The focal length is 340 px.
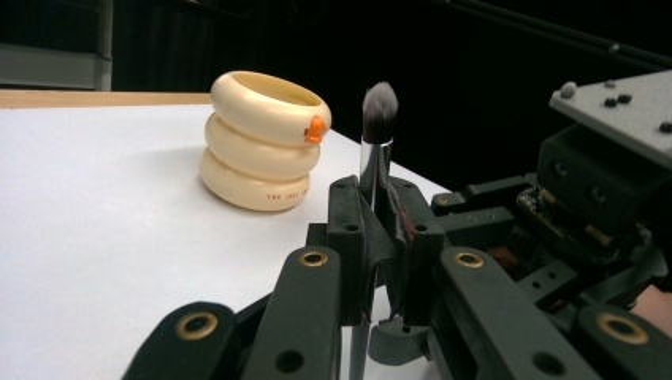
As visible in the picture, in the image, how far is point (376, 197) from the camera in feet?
0.35

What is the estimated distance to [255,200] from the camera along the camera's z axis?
28.2 centimetres

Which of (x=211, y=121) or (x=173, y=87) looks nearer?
(x=211, y=121)

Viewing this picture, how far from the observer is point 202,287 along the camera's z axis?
0.689 feet

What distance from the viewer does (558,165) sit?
145 mm

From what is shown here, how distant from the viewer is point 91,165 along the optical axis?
281 mm

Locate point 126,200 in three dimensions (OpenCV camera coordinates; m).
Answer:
(-0.157, 0.008, 0.257)

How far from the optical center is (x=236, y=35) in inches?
46.52

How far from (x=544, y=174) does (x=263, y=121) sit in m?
0.18

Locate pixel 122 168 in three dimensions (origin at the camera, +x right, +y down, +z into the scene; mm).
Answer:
(-181, -18, 291)

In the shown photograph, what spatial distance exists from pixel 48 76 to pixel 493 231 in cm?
176.6

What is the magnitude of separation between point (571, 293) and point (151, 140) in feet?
1.21

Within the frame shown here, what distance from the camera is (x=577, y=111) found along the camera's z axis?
13.0 cm

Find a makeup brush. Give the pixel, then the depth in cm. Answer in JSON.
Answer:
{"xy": [378, 111], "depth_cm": 9.2}

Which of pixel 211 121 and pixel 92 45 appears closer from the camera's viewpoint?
pixel 211 121

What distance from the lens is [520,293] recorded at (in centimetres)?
6.2

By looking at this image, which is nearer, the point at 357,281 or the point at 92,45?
the point at 357,281

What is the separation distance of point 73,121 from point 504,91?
72.1 centimetres
